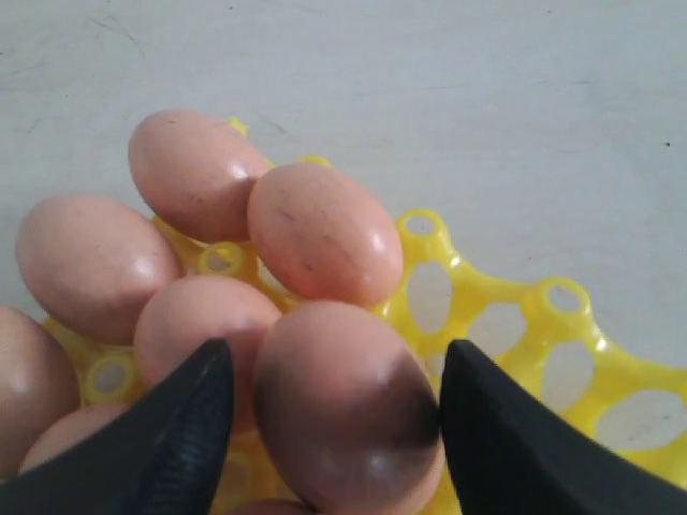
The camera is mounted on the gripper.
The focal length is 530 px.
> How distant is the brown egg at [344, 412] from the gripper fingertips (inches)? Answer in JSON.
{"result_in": 0.5}
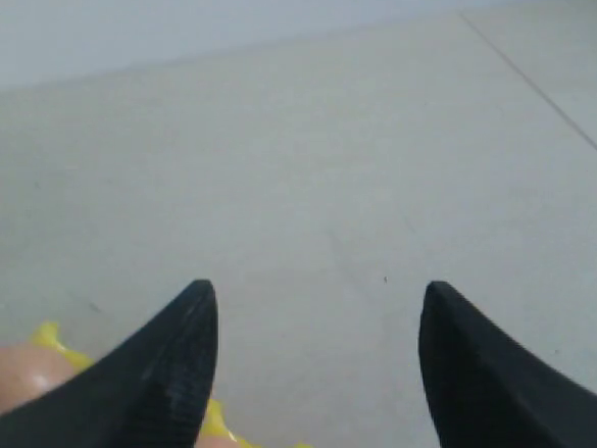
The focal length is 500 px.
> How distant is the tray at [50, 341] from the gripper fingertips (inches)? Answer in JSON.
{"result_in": 7.7}
